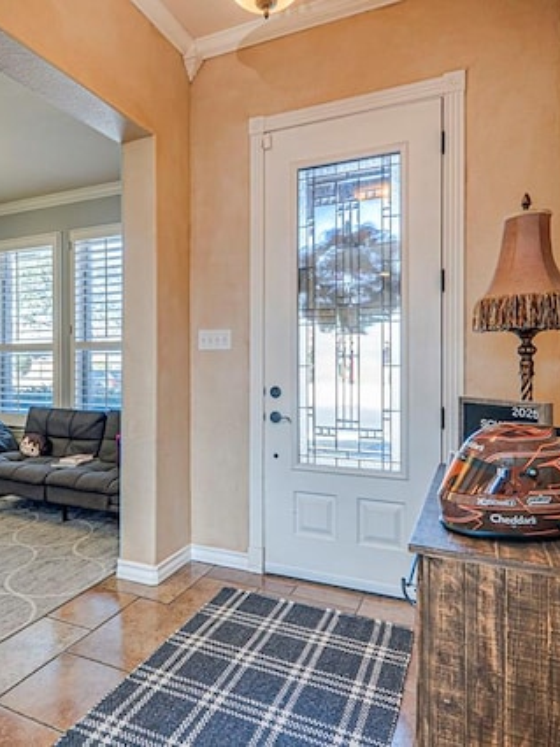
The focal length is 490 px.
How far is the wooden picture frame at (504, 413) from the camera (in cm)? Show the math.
Opposite edges: (458, 419), (553, 419)
Real size: about 32.7 cm
Size in the image = 553 - 458 = 95 px
Distance = focal length * real size / size in the image = 490 * 32.7 / 95 = 168.7 cm
